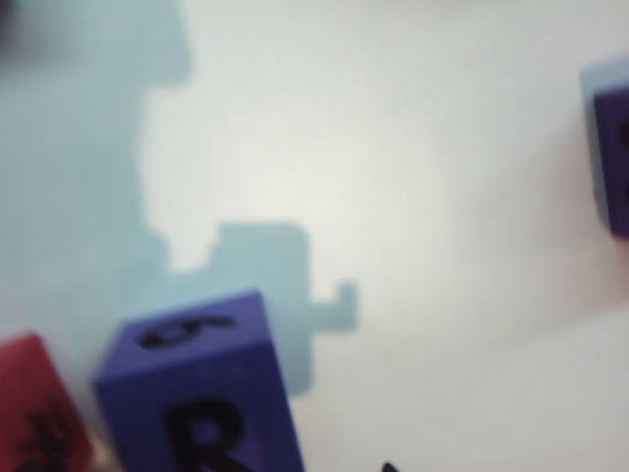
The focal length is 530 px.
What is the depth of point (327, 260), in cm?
19.0
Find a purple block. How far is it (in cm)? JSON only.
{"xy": [189, 384], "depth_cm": 14.5}
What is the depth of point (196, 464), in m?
0.152
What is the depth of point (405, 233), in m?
0.189
